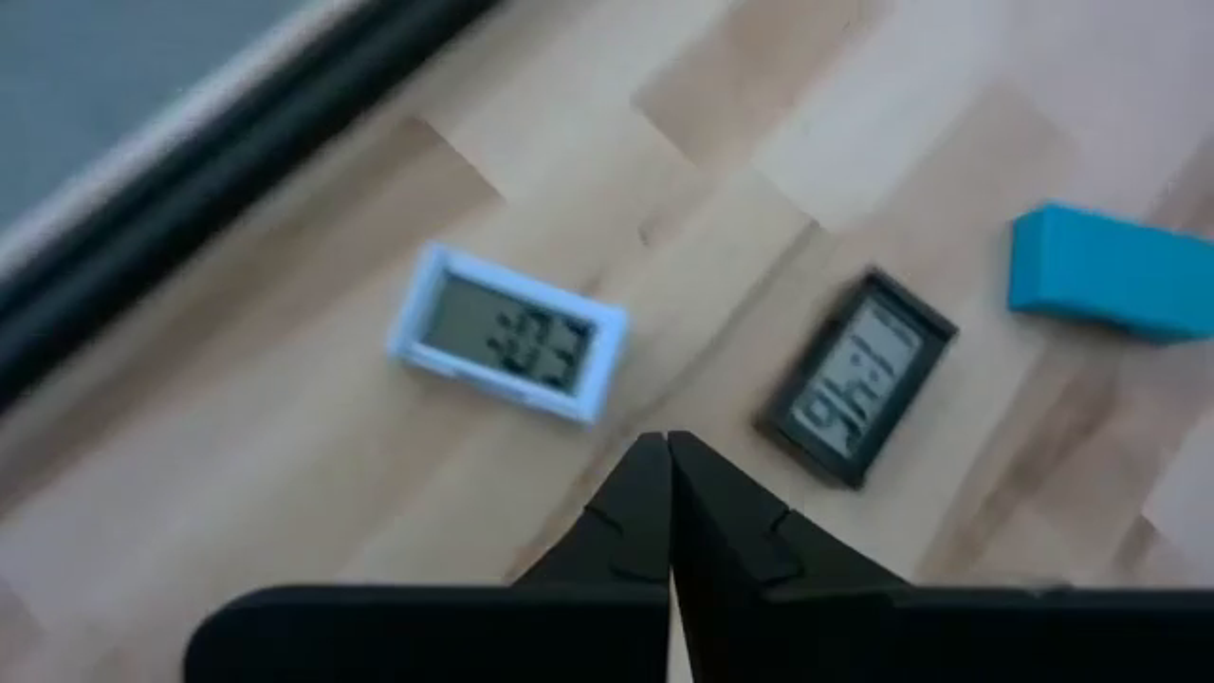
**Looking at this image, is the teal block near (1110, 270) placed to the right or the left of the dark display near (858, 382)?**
right

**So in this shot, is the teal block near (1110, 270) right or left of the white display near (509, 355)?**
right

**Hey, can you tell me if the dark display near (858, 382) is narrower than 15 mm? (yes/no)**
No.

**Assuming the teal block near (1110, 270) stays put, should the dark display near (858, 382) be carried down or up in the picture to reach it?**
up

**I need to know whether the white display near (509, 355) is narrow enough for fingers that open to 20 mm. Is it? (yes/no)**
No.

